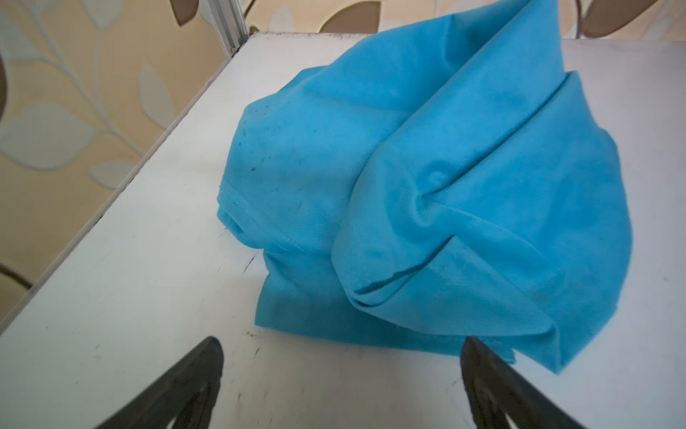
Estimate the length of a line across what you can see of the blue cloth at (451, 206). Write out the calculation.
Actual size ≈ 24.6 cm
Opposite edges: (264, 256), (618, 162)
Size in the image = √((618 - 264)² + (256 - 162)²) = 366 px
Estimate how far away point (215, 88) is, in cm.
30.1
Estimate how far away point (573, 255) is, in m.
0.15
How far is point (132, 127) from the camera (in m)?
0.28
